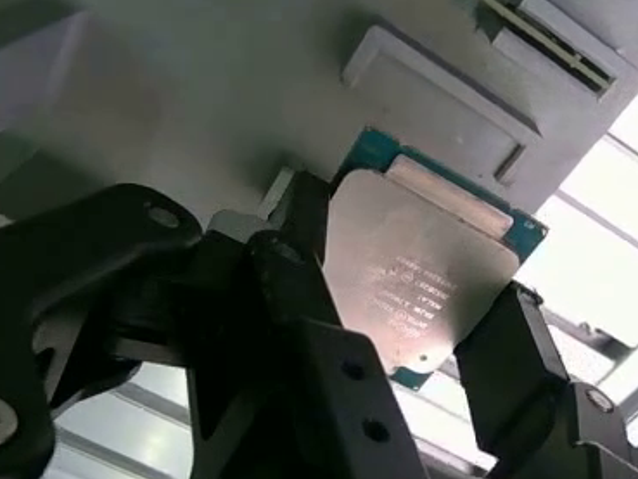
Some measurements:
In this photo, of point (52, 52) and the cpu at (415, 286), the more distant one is point (52, 52).
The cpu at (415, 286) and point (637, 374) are 147 mm apart.
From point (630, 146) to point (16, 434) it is 196 mm.
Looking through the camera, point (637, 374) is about 246 mm away.
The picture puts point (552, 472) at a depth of 99 mm.
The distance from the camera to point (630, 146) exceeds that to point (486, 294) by 62 mm.
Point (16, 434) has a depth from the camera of 62 mm.
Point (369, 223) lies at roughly 139 mm from the camera.
